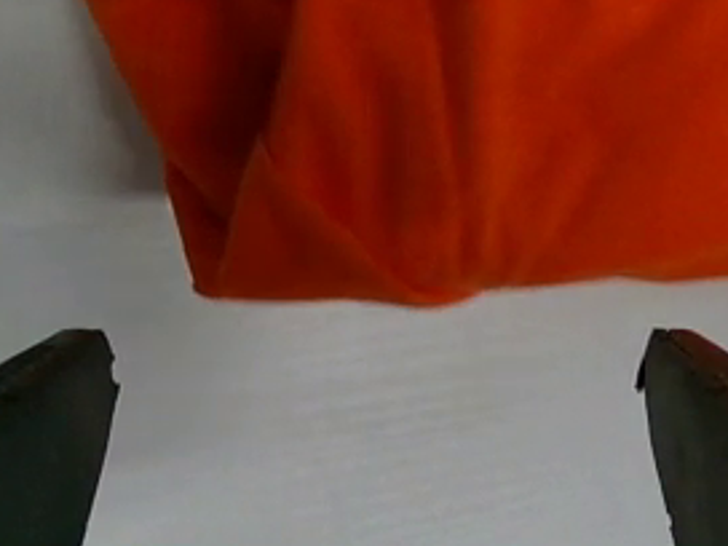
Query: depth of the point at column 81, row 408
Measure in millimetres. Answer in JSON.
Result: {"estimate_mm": 137}
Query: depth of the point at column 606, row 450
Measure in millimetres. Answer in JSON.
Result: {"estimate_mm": 273}
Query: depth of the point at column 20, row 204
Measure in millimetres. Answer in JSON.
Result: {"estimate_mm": 200}
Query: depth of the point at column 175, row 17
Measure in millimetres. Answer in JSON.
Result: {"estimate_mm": 182}
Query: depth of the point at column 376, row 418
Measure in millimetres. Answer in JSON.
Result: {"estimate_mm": 245}
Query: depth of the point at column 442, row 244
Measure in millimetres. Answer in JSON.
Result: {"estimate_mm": 183}
